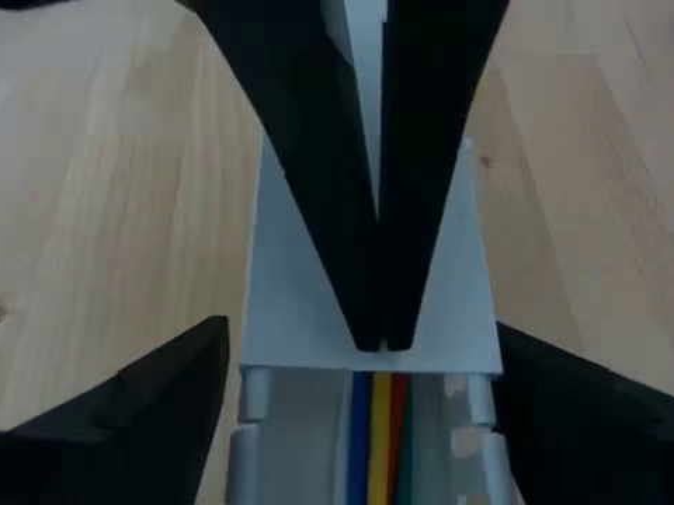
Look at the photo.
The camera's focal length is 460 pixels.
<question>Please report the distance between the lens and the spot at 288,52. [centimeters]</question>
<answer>Looks like 6.0 cm.</answer>
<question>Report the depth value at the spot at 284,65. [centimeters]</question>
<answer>Somewhere near 6.1 cm.</answer>
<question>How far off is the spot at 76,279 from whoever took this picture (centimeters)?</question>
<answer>Its depth is about 14.1 cm.</answer>
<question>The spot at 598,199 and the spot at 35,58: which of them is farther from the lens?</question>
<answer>My answer is the spot at 35,58.</answer>
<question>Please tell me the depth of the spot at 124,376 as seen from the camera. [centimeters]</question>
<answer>About 7.1 cm.</answer>
